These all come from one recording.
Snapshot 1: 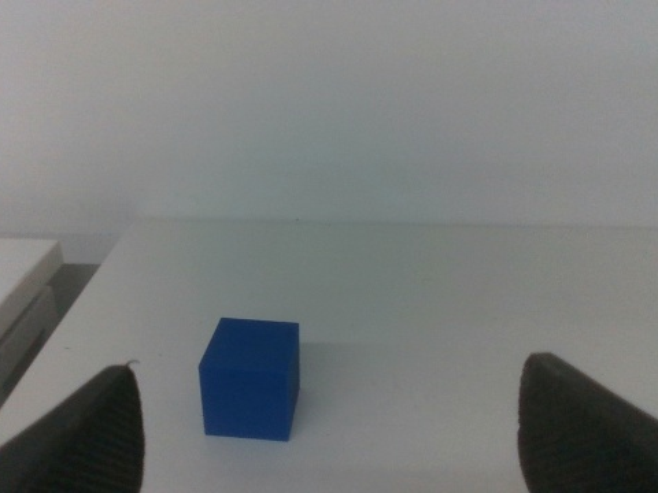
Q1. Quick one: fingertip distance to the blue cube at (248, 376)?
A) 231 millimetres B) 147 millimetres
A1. A)

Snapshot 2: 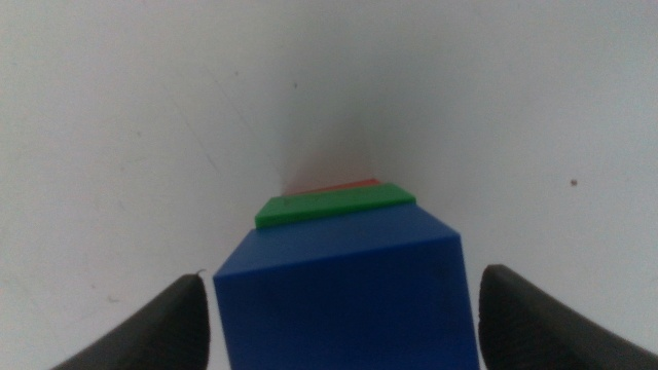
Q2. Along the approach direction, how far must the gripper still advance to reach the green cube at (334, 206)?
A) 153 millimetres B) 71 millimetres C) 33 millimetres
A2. B)

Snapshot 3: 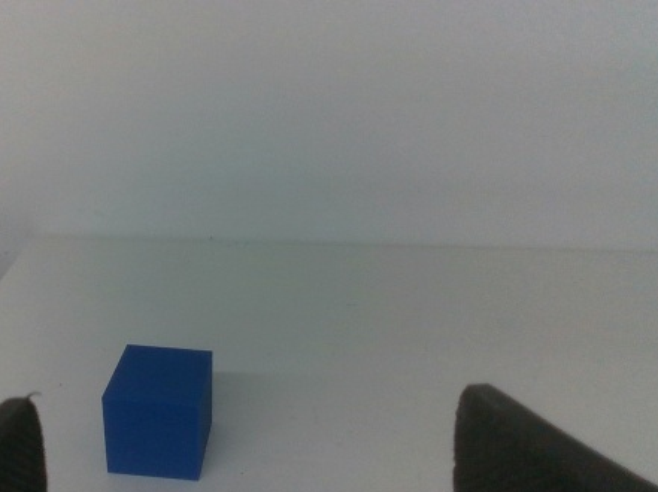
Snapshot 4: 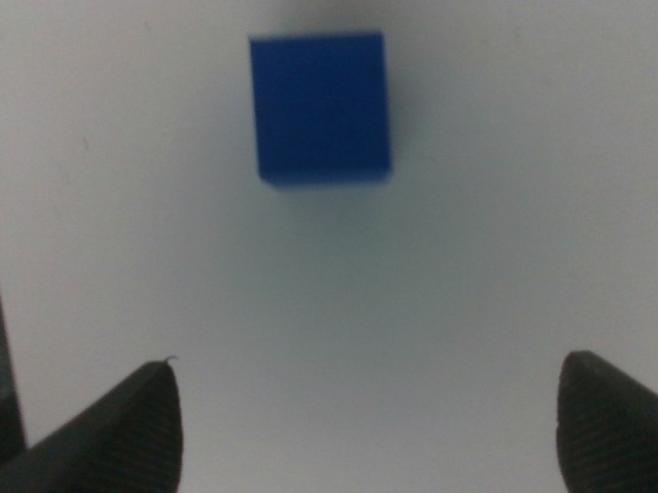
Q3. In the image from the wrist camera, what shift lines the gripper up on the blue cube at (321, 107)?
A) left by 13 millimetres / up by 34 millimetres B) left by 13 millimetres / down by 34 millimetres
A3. A)

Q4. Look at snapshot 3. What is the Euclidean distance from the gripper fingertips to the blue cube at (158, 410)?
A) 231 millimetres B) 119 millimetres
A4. A)

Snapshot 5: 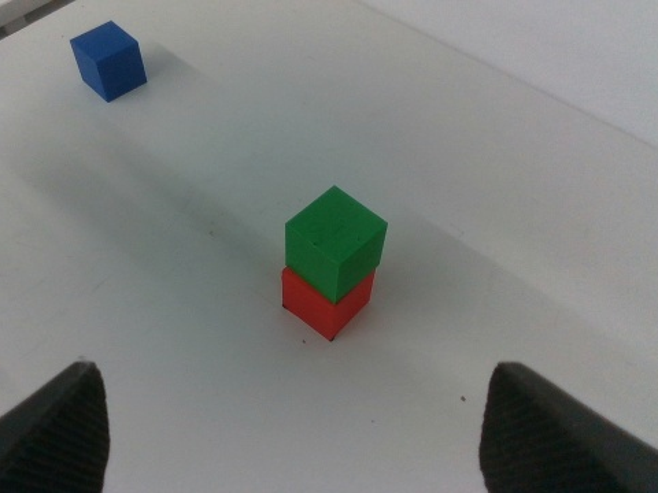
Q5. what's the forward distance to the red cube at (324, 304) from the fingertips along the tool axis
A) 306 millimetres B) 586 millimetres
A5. A)

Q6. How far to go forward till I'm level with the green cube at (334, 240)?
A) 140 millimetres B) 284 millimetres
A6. B)

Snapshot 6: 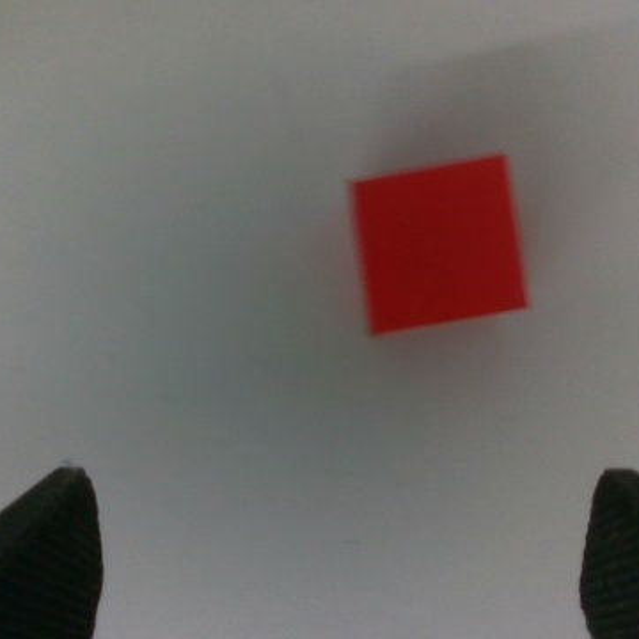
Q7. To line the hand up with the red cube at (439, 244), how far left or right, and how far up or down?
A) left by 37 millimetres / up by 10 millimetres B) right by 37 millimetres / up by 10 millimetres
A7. B)

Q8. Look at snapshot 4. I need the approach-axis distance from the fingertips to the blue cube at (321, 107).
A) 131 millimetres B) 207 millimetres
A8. A)

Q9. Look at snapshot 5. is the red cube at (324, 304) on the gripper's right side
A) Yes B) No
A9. A)

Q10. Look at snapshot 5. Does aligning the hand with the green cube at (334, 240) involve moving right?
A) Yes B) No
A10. A)

